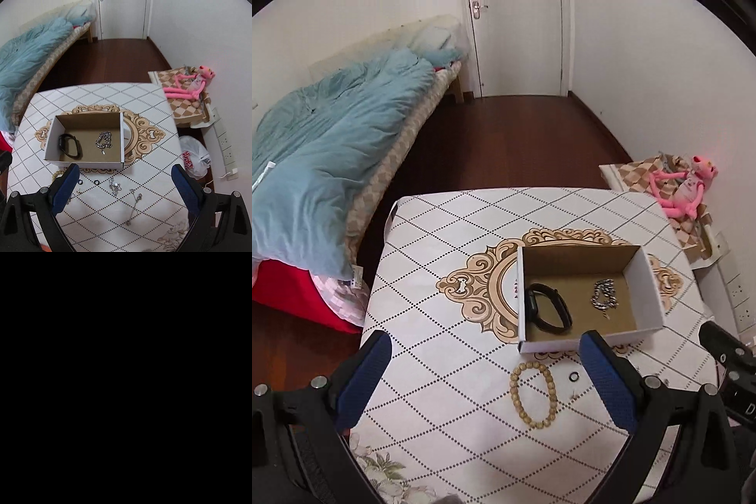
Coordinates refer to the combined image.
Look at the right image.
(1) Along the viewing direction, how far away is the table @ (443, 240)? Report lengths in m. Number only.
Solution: 0.398
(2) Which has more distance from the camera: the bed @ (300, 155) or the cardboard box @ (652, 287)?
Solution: bed
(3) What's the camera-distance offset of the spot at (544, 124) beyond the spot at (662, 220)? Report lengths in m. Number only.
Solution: 1.180
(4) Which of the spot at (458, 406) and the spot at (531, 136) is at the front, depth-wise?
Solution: spot at (458, 406)
